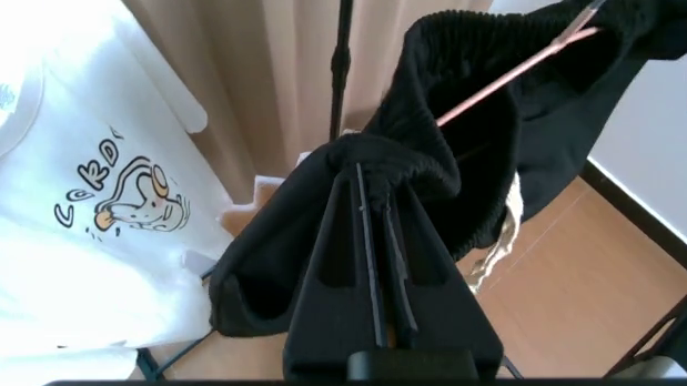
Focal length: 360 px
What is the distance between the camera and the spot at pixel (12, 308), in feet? 1.1
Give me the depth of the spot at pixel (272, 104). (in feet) 3.4
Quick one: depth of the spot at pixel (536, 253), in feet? 4.5
